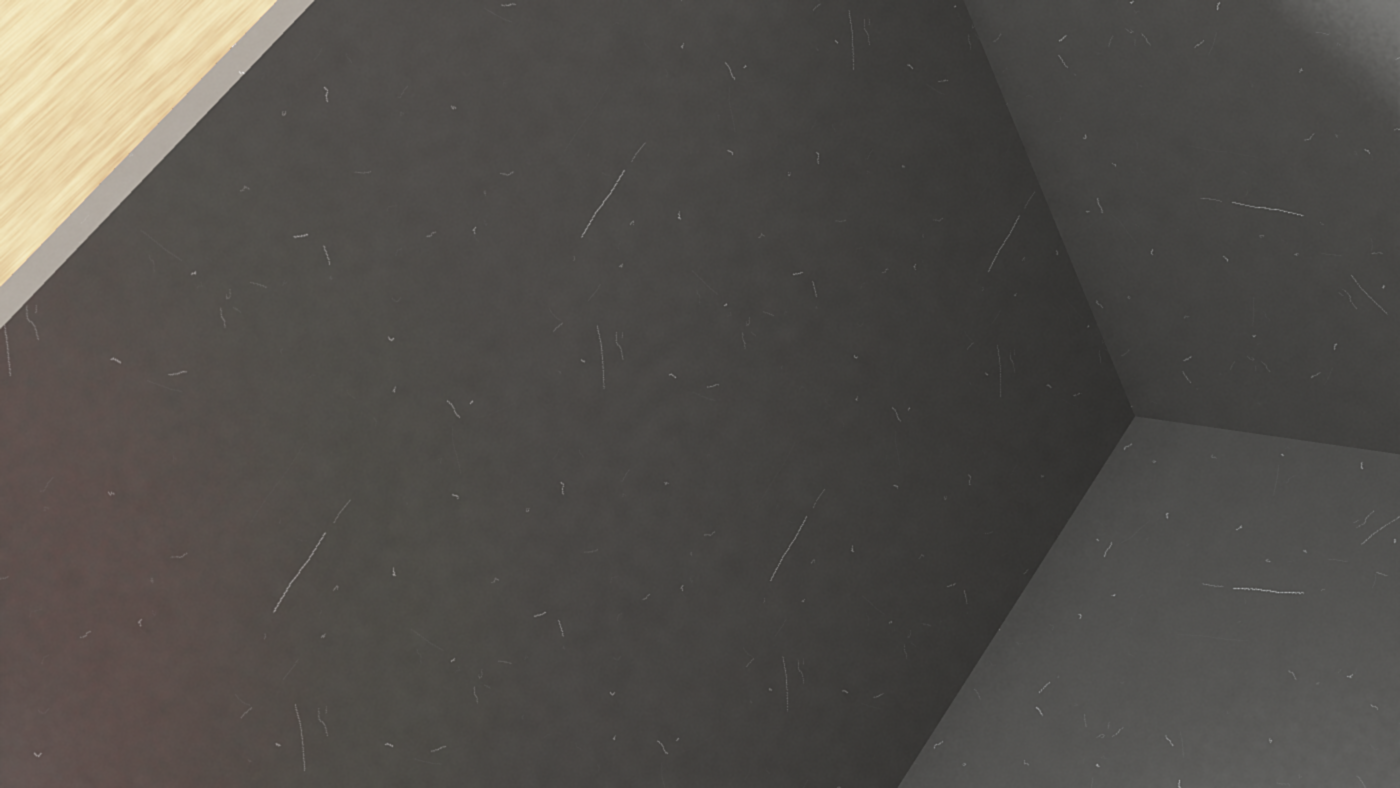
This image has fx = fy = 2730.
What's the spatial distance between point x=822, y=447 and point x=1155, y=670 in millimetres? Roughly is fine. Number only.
85
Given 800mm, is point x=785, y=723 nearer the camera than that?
Yes
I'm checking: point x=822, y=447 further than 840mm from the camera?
No
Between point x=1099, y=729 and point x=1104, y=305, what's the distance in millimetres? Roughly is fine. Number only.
94
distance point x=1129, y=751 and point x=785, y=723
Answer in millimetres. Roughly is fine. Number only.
69
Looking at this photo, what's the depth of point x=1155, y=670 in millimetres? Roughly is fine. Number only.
541
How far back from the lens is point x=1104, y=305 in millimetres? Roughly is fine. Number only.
576
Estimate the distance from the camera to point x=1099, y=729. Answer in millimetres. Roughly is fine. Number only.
536
